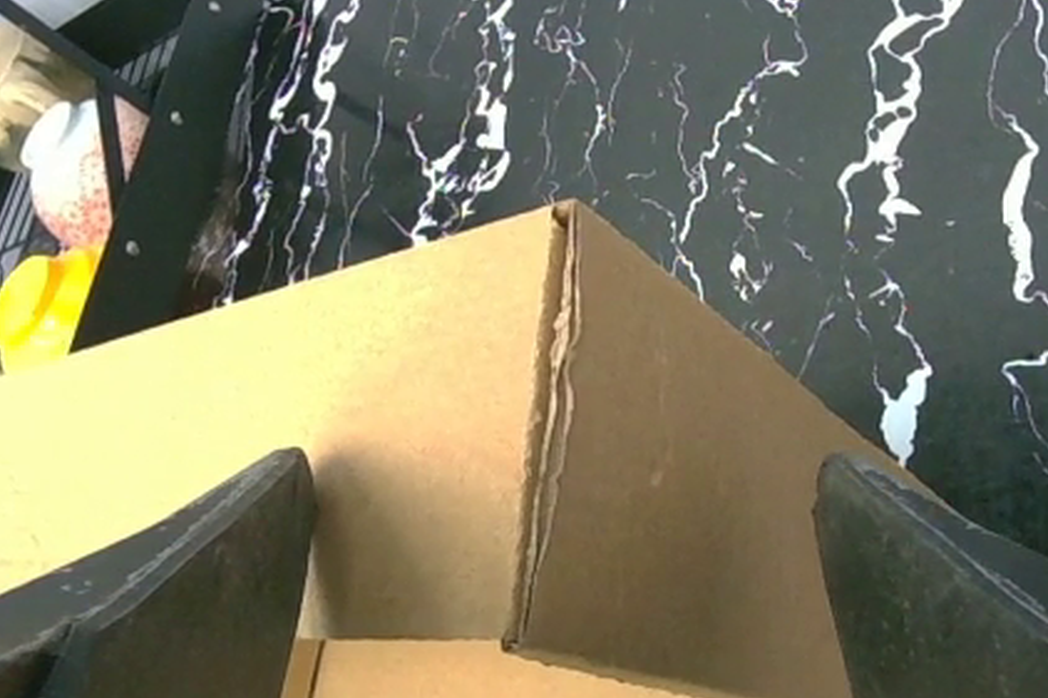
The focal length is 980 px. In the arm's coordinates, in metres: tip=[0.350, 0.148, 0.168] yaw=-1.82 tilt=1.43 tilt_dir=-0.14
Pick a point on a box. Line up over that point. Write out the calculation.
Box: at (562, 465)
Where the gripper would land: (564, 477)
Offset right in the image ≈ 0.014 m
Offset up in the image ≈ -0.008 m
Image right, in the arm's axes = (cos(yaw), sin(yaw)) = (cos(-1.82), sin(-1.82)) = (-0.247, -0.969)
Image up, in the arm's axes = (-sin(yaw), cos(yaw)) = (0.969, -0.247)
Move = offset right × image right + offset up × image up = 0.014 × (-0.247, -0.969) + (-0.008) × (0.969, -0.247) = (-0.011, -0.012) m
Goal = tip + move = (0.350, 0.148) + (-0.011, -0.012) = (0.339, 0.136) m
Length of the move = √((-0.011)² + (-0.012)²) = 0.016 m
Lined up before the move (within 0.02 m)? 0.016 < 0.02, so yes
